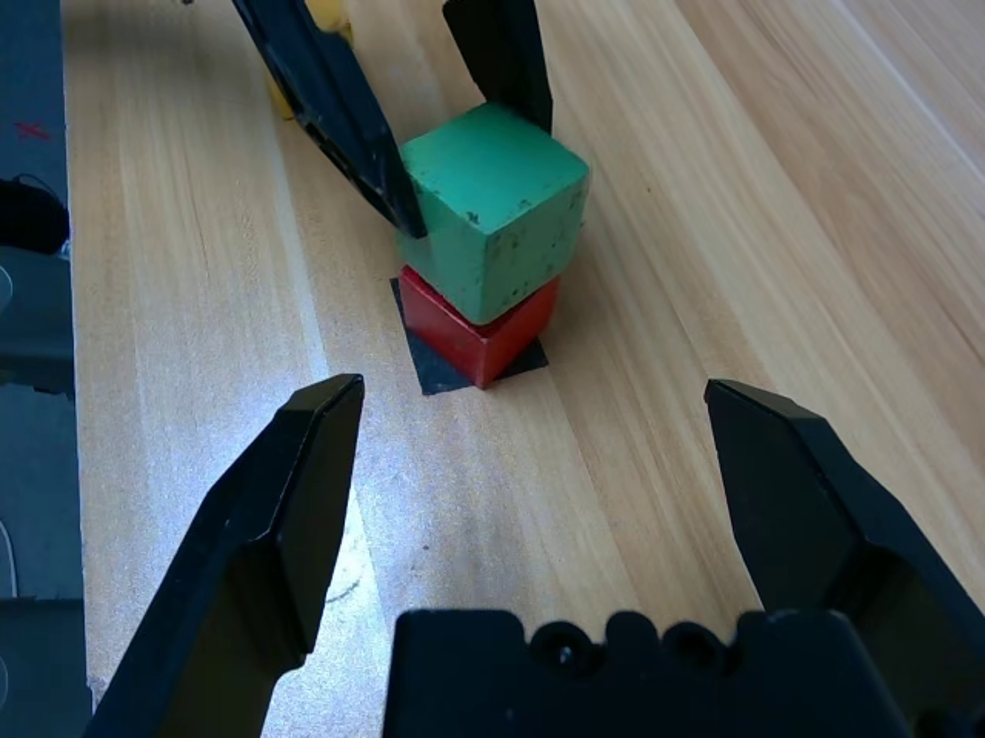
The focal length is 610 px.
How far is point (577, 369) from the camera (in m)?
0.230
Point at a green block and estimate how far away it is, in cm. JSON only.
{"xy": [500, 188], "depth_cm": 16.3}
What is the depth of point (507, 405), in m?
0.224
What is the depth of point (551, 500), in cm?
20.7
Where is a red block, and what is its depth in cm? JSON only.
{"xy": [480, 352], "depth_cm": 20.3}
